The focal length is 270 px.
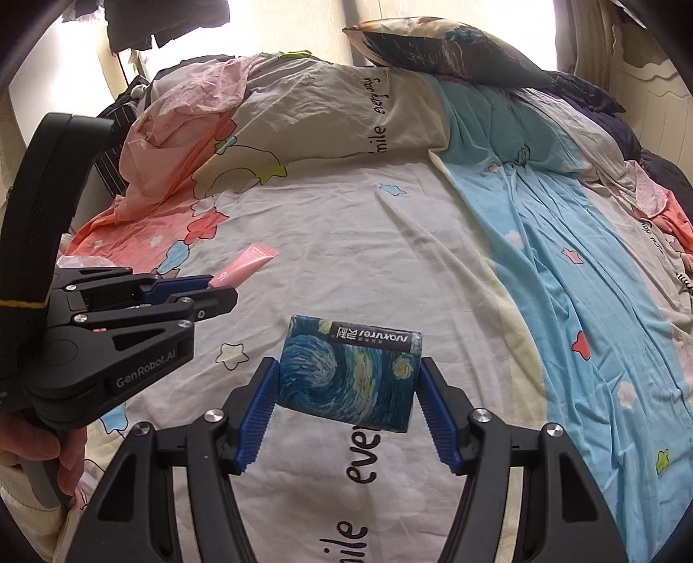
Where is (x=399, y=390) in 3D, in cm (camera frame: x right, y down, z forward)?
(2.2, 3.9, 10.4)

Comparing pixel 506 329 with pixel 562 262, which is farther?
pixel 562 262

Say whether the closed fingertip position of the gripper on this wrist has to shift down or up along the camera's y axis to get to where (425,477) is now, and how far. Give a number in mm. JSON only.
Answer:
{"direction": "down", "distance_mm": 81}

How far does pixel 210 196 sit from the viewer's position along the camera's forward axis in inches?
15.86

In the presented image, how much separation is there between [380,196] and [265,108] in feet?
0.94

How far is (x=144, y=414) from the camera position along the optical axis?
0.607ft

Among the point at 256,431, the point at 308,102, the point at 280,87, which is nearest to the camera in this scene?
the point at 256,431

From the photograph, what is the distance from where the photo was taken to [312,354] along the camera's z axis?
11.7cm

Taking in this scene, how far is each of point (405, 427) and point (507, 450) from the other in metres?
0.05

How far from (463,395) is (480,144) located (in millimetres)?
426

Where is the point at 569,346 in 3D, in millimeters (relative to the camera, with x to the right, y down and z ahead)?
(188, 42, 163)

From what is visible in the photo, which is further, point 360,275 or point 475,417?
point 360,275

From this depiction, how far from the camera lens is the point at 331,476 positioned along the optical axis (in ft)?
0.48

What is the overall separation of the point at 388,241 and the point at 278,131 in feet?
0.90

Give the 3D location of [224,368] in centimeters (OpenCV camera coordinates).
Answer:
(-10.5, 6.2, 20.6)

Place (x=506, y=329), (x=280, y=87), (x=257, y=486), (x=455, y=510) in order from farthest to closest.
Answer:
(x=280, y=87) > (x=506, y=329) > (x=257, y=486) > (x=455, y=510)

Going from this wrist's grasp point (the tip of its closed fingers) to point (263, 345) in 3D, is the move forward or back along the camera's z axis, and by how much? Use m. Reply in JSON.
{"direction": "forward", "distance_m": 0.086}

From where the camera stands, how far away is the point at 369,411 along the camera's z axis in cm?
10.4

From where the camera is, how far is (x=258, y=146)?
0.38 meters

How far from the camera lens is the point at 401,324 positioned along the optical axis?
21.1cm

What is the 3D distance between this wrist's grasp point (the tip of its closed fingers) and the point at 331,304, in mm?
107

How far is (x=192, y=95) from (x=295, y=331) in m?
0.52

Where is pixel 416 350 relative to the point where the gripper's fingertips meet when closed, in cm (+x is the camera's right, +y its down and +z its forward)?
(2.8, -1.4, -2.0)

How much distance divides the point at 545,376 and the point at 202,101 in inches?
24.85

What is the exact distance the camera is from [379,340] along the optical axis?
0.373 ft

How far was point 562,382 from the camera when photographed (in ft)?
0.47

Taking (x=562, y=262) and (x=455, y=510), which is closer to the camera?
(x=455, y=510)
